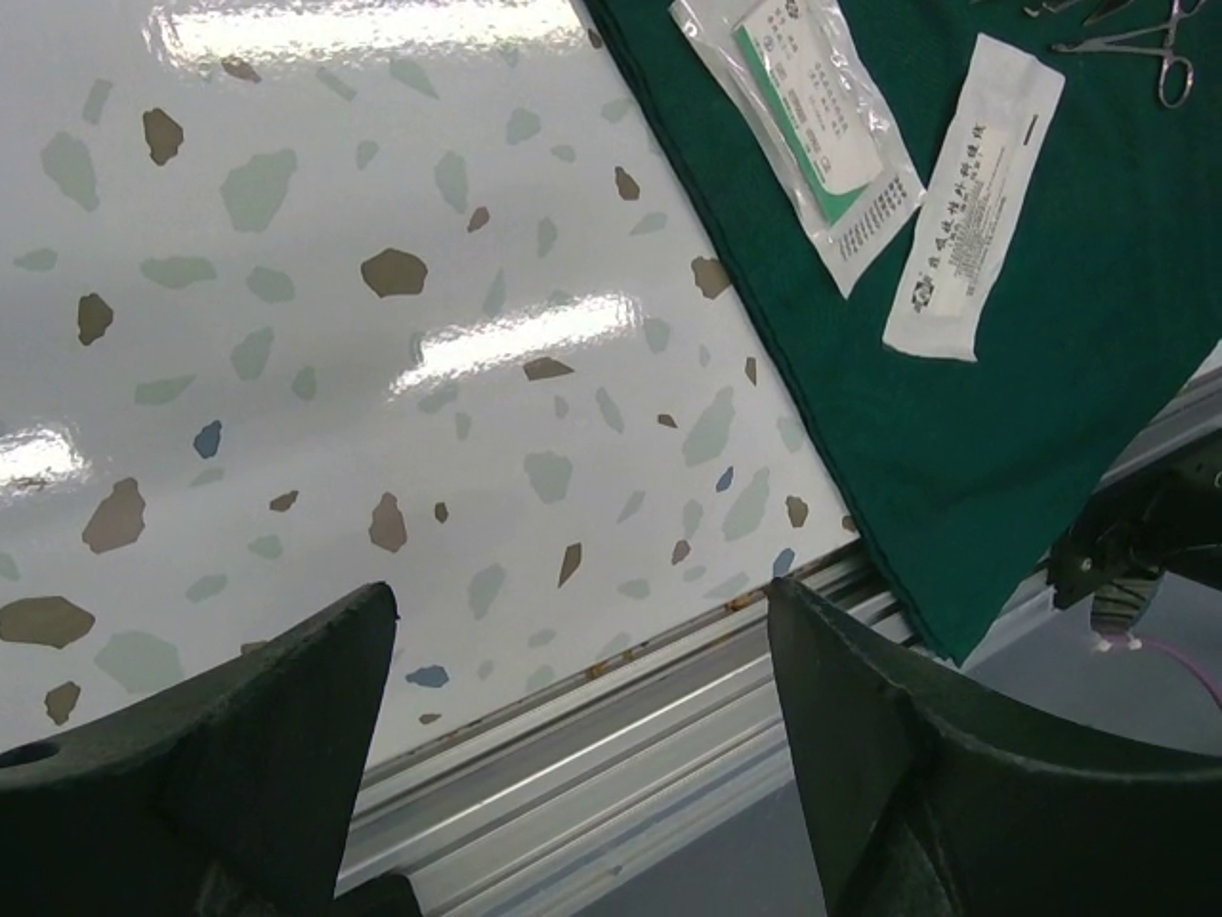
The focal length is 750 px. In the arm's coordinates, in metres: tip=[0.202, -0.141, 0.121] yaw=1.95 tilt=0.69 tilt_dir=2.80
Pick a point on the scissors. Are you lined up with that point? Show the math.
Scissors: at (1186, 71)
Spot straight below the gripper: (427, 436)
Error right in the picture ≈ 0.401 m
Error up in the picture ≈ 0.138 m
Picture right, in the arm's axes = (cos(yaw), sin(yaw)) = (cos(1.95), sin(1.95)) = (-0.370, 0.929)
Picture up, in the arm's axes = (-sin(yaw), cos(yaw)) = (-0.929, -0.370)
Move = error right × picture right + error up × picture up = 0.401 × (-0.370, 0.929) + 0.138 × (-0.929, -0.370) = (-0.277, 0.321) m
New position = tip + move = (0.202, -0.141) + (-0.277, 0.321) = (-0.075, 0.180) m
Length of the move = √((-0.277)² + 0.321²) = 0.424 m
Lined up (within 0.02 m)? 0.424 ≥ 0.02, so no
